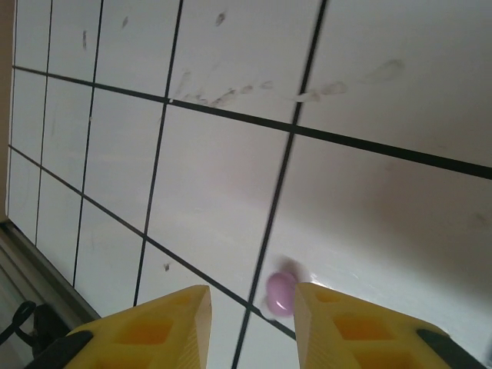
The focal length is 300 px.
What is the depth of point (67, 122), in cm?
29.3
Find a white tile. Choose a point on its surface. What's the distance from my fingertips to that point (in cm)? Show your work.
Where the fingertips would meet: pixel (252, 299), depth ≈ 9.3 cm
White tile: pixel (219, 163), depth ≈ 17.8 cm
Forward = object depth - fingertip depth = 17.8 - 9.3 = 8.5 cm
Right of the fingertips ≈ -1.7 cm
Down from the fingertips ≈ -4.9 cm
Distance = √(forward² + right² + down²) = √(8.5² + (-1.7)² + (-4.9)²) = 10.0 cm
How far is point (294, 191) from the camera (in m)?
0.149
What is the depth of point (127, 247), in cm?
24.1
